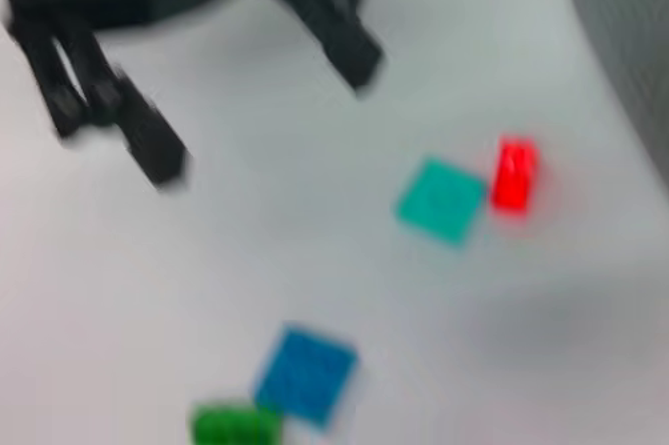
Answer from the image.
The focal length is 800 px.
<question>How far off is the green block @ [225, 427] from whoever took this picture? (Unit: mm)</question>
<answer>~292 mm.</answer>
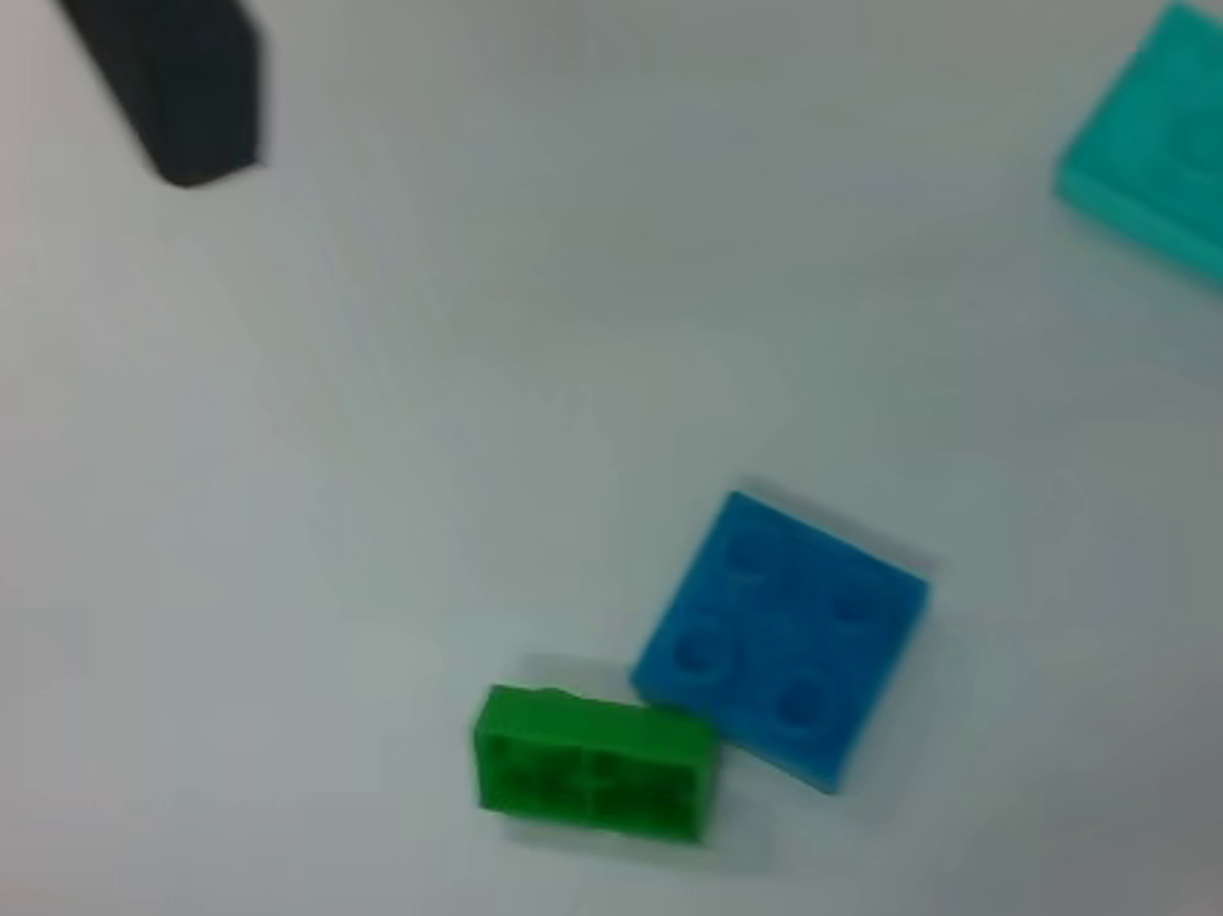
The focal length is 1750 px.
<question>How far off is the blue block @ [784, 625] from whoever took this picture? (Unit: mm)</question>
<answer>~234 mm.</answer>
